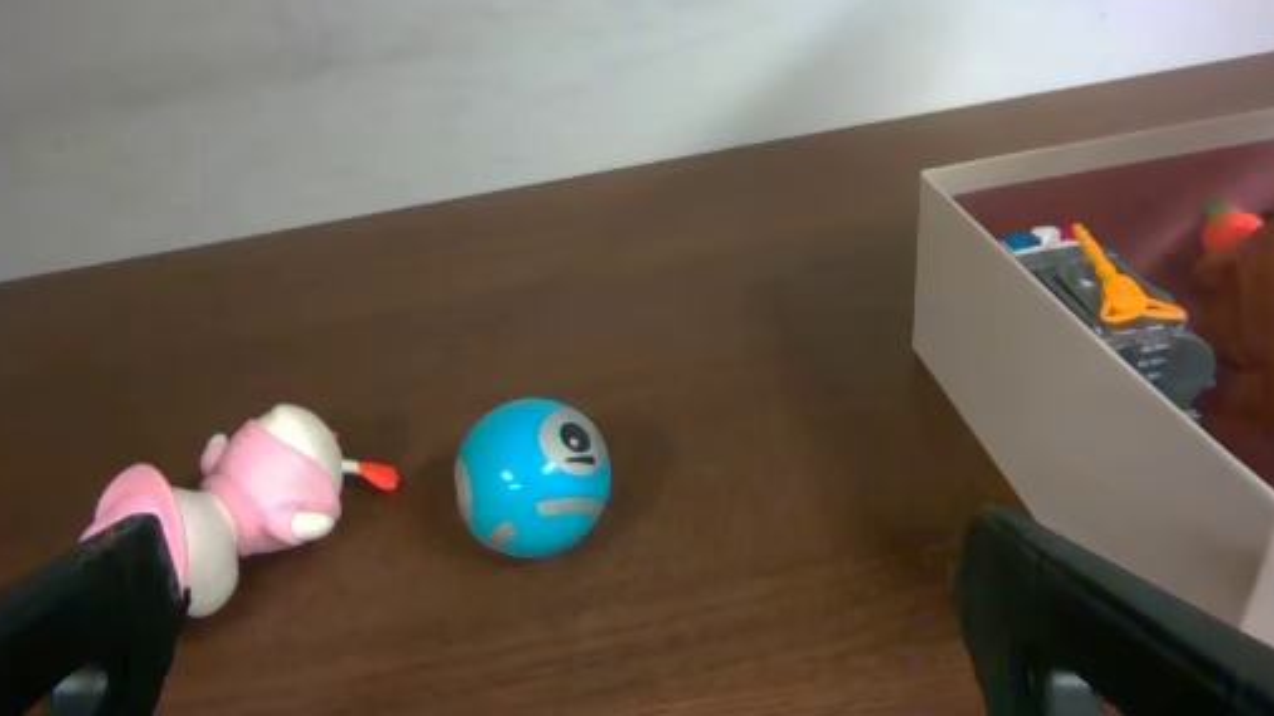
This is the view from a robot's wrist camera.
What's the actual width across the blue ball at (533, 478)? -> 57 millimetres
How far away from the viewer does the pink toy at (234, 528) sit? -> 316 millimetres
